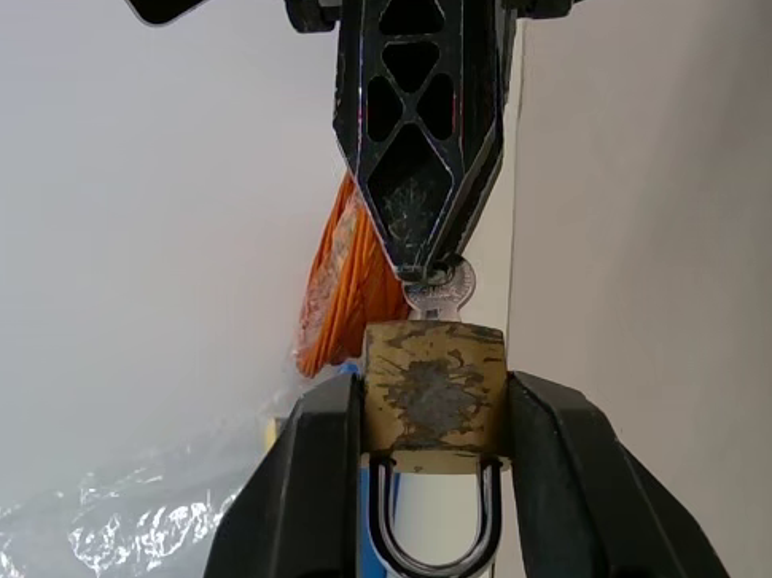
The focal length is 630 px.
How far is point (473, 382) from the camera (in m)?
0.096
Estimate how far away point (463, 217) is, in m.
0.108
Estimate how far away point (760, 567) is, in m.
0.164
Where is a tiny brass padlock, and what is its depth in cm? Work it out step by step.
Location: (433, 373)
Opposite edges: (366, 397), (502, 397)
Apparent span = 502 - 366 = 136 px
Physical span ≈ 2.1 cm
Distance = focal length · physical span / apparent span = 630 · 2.1 / 136 = 9.7 cm
